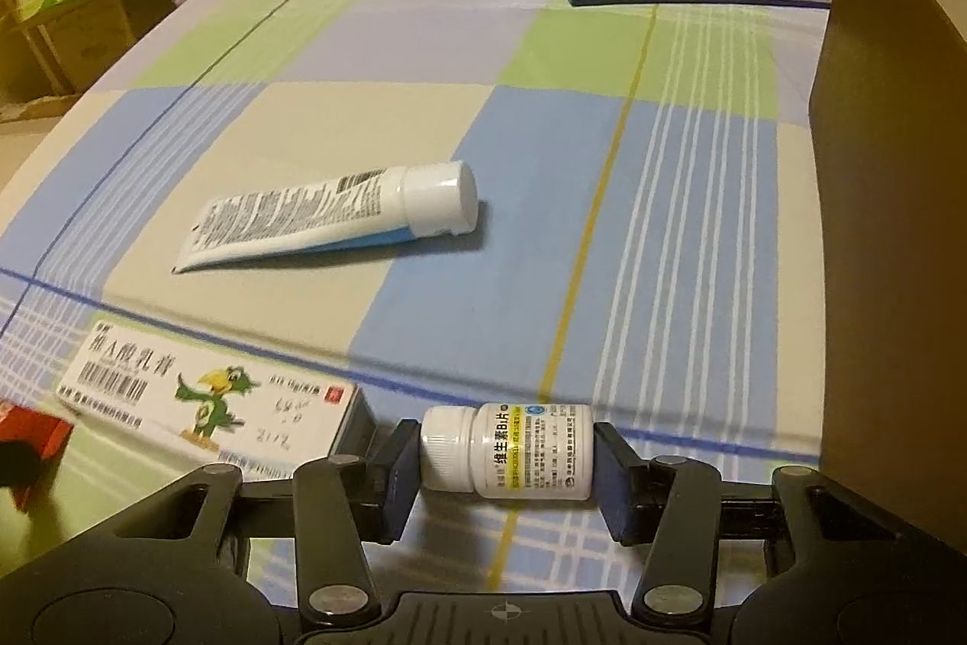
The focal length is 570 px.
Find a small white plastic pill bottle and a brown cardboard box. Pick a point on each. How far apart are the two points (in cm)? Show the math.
Small white plastic pill bottle: pixel (491, 450), depth ≈ 13.3 cm
Brown cardboard box: pixel (966, 78), depth ≈ 8.7 cm
Gap in the image plane ≈ 13.4 cm
Depth gap = 13.3 − 8.7 = 4.6 cm
Total distance = √(gap in the image plane² + depth gap²) = √(13.4² + 4.6²) = 14.2 cm
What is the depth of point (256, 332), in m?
0.209
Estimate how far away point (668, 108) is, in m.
0.267
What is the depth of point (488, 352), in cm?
19.6
